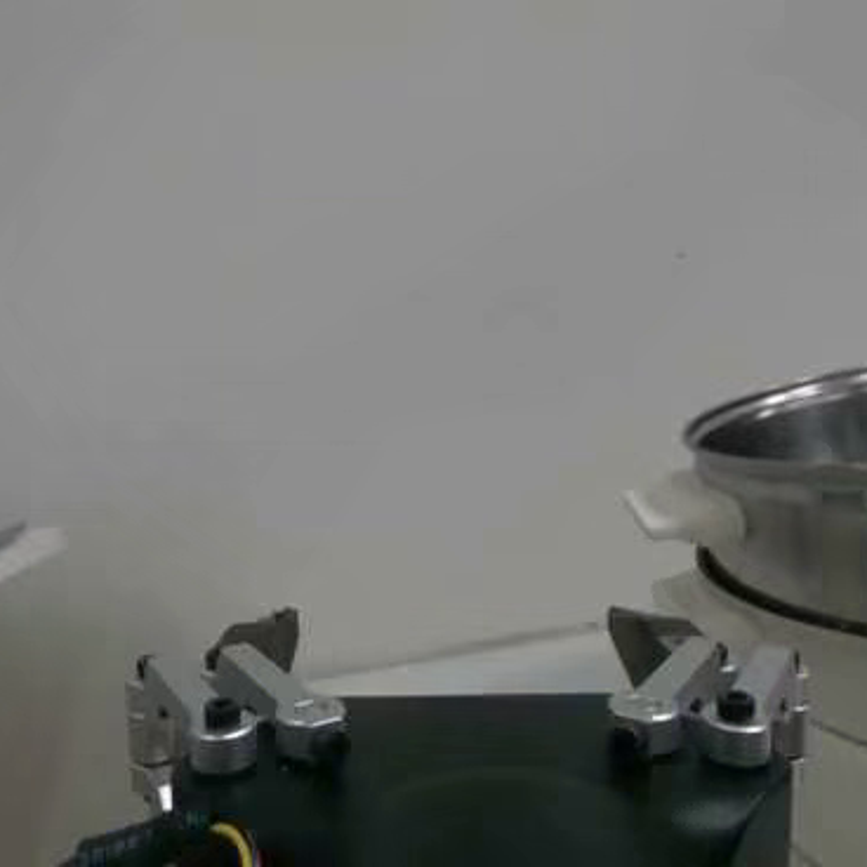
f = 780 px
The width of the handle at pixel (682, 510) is 5.7 centimeters.
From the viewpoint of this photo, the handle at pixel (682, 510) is 38.5 centimeters away.
